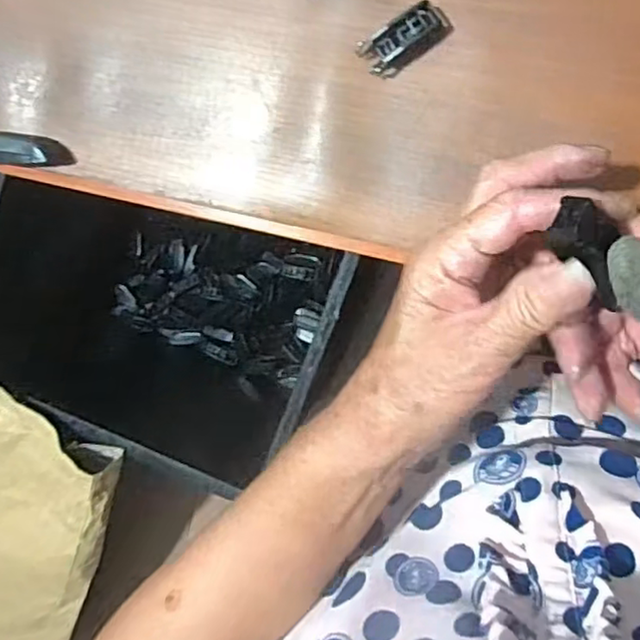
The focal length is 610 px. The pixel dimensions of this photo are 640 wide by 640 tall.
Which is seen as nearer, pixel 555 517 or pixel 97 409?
pixel 555 517

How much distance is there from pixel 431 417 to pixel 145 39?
27.4 cm

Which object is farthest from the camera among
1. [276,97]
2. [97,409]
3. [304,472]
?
[97,409]

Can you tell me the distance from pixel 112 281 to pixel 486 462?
780mm

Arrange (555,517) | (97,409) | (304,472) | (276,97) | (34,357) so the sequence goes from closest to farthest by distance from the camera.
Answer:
1. (304,472)
2. (555,517)
3. (276,97)
4. (34,357)
5. (97,409)

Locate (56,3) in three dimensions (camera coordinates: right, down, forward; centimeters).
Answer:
(-15.7, -19.1, 36.4)

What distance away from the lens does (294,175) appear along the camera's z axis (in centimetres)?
34.9

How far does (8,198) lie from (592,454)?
2.445 ft

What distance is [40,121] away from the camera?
1.256 ft

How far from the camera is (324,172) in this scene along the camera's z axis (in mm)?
346

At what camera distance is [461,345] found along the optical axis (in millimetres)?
224

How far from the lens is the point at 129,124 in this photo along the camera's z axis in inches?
14.54

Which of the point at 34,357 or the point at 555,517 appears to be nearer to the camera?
the point at 555,517

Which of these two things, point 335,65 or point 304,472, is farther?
point 335,65

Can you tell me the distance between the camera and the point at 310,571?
0.300m

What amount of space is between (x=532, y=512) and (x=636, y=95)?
226 mm

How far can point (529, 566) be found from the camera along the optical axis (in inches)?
11.76

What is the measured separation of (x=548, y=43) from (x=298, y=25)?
0.142 metres

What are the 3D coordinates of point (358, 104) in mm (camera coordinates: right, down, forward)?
(21, -123, 333)

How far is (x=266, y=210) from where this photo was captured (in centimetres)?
35.8

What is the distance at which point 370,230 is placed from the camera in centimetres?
34.6

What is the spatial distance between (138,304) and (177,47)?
72.1cm

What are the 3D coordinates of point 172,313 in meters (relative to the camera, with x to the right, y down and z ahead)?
(-0.223, -0.021, 1.021)
